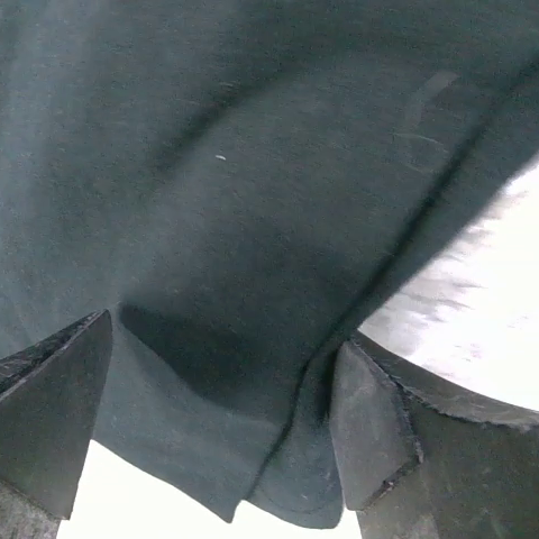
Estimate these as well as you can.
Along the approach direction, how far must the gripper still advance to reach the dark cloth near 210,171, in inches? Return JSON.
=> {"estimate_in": 0.9}
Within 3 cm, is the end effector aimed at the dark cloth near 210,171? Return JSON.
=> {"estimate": false}
